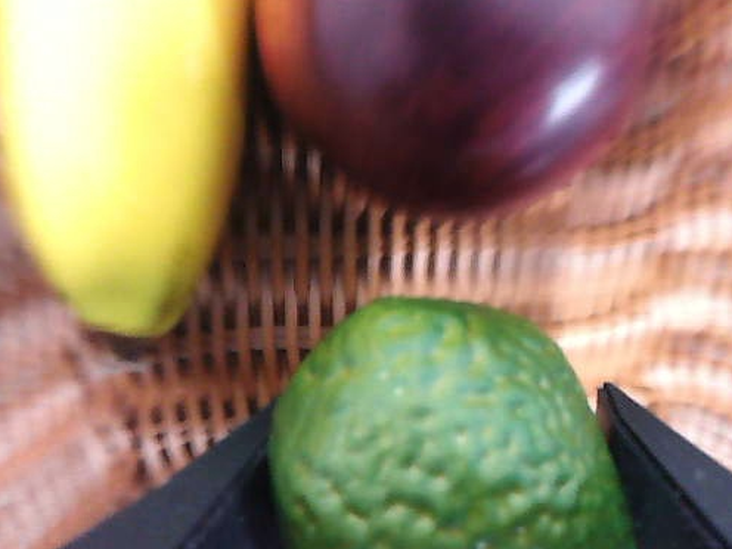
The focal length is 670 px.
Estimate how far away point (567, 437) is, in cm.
8.6
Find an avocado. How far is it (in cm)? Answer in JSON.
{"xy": [444, 471], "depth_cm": 7.7}
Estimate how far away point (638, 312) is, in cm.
17.7
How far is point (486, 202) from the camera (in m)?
0.116
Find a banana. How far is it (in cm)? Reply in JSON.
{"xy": [112, 81], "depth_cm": 10.5}
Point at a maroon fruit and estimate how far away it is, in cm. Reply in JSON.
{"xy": [444, 36], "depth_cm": 9.8}
